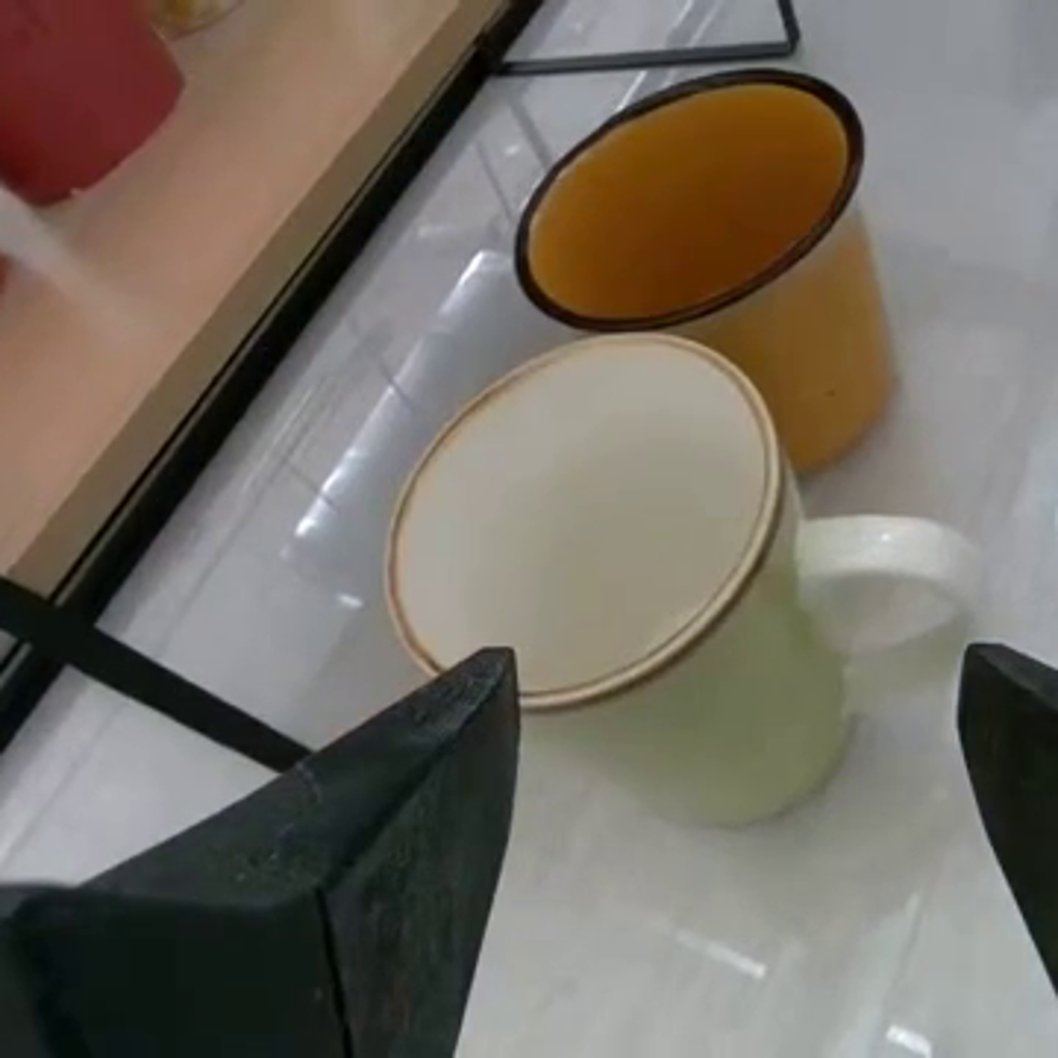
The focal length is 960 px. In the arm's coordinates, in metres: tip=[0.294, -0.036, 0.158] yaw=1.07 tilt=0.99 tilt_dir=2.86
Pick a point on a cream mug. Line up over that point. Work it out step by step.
Cream mug: pixel (589, 530)
Spot straight below the gripper: (910, 975)
Error right in the picture ≈ -0.045 m
Error up in the picture ≈ 0.074 m
Picture right, in the arm's axes = (cos(yaw), sin(yaw)) = (cos(1.07), sin(1.07)) = (0.480, 0.877)
Picture up, in the arm's axes = (-sin(yaw), cos(yaw)) = (-0.877, 0.480)
Move = error right * picture right + error up * picture up = -0.045 * (0.480, 0.877) + 0.074 * (-0.877, 0.480) = (-0.086, -0.004) m
Goal = tip + move = (0.294, -0.036) + (-0.086, -0.004) = (0.208, -0.040) m
Distance to move = sqrt((-0.086)^2 + (-0.004)^2) = 0.086 m
Lined up before moving (within 0.02 m)? 0.086 >= 0.02, so no
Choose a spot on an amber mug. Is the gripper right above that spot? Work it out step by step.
Amber mug: pixel (706, 221)
Spot straight below the gripper: (910, 975)
Error right in the picture ≈ -0.029 m
Error up in the picture ≈ 0.247 m
Picture right, in the arm's axes = (cos(yaw), sin(yaw)) = (cos(1.07), sin(1.07)) = (0.480, 0.877)
Picture up, in the arm's axes = (-sin(yaw), cos(yaw)) = (-0.877, 0.480)
Move = error right * picture right + error up * picture up = -0.029 * (0.480, 0.877) + 0.247 * (-0.877, 0.480) = (-0.231, 0.093) m
Goal = tip + move = (0.294, -0.036) + (-0.231, 0.093) = (0.063, 0.057) m
Distance to move = sqrt((-0.231)^2 + 0.093^2) = 0.249 m
Lined up (within 0.02 m)? 0.249 >= 0.02, so no
